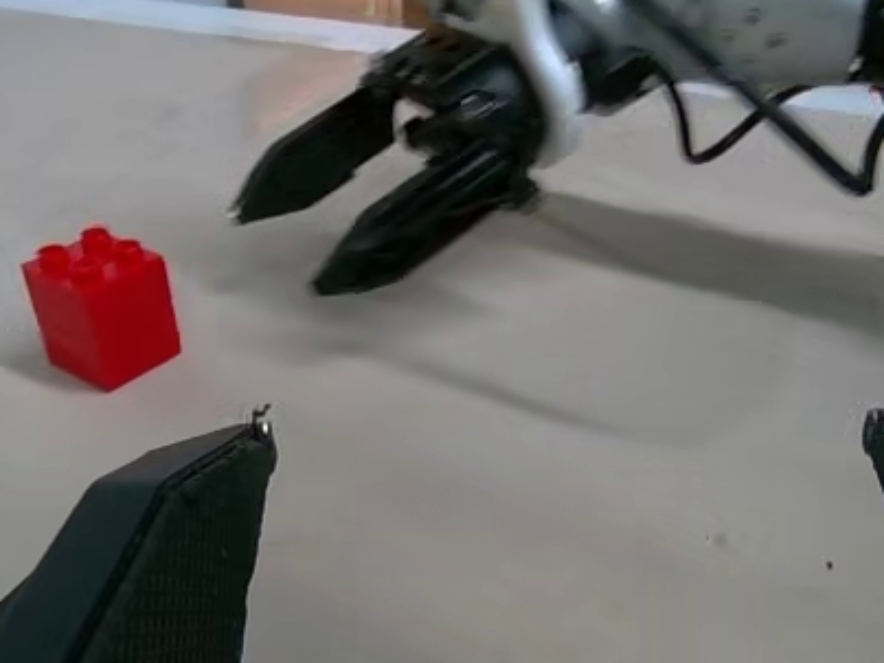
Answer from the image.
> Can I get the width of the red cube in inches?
1.7 in.
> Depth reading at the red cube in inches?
10.5 in.
